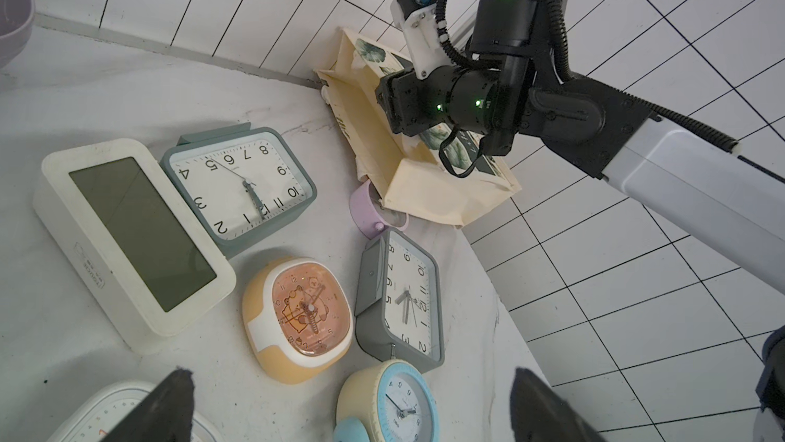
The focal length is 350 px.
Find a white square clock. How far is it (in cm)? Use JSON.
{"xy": [150, 263], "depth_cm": 23.6}
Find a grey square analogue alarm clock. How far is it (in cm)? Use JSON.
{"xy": [400, 328], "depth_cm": 38.3}
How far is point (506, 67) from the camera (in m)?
0.30
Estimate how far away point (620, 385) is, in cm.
59.3
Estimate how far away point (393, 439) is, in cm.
28.0
